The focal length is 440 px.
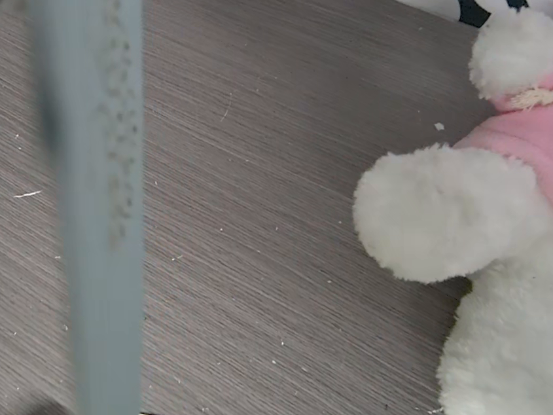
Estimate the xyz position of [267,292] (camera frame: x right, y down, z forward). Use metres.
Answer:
(-0.011, 0.060, 0.348)

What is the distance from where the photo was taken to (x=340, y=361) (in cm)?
34.2

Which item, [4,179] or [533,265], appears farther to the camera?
[4,179]

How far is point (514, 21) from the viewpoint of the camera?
1.027 ft

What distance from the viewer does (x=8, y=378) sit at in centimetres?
28.8

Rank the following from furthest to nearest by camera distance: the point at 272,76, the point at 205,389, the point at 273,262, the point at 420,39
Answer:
the point at 420,39, the point at 272,76, the point at 273,262, the point at 205,389

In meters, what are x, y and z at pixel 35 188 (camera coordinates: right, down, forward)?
(-0.206, -0.015, 0.337)

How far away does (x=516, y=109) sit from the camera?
1.078ft

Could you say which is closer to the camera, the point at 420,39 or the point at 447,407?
the point at 447,407

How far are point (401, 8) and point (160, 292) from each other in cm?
34.0

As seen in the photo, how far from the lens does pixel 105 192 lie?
0.059 metres

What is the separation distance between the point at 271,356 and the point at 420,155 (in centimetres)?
16.4

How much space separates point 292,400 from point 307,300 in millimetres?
67

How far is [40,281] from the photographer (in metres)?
0.315

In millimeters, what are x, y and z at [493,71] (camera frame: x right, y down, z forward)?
(125, -79, 320)

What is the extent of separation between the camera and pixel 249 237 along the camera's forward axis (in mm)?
359

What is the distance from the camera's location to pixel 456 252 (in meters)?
0.249

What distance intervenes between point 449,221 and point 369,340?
13.4 centimetres

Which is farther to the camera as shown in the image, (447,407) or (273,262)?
(273,262)

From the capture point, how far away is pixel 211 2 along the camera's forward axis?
0.434 metres

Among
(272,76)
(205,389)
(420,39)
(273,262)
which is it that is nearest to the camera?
(205,389)

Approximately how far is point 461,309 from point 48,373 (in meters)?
0.279

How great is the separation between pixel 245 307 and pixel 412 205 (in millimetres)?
146
